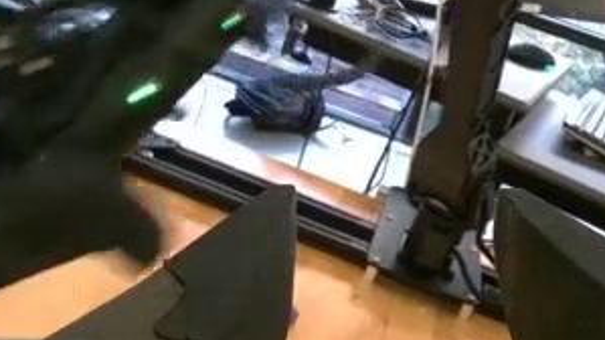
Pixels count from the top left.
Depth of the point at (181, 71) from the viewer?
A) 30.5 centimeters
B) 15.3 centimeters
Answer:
A
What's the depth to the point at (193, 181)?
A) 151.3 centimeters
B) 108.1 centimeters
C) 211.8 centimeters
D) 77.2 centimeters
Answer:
D
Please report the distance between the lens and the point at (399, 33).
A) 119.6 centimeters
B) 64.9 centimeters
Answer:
A
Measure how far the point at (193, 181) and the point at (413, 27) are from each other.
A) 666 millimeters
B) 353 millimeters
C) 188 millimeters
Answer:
A
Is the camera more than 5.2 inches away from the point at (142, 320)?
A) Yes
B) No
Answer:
B
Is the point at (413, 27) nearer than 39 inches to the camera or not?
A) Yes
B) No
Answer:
B
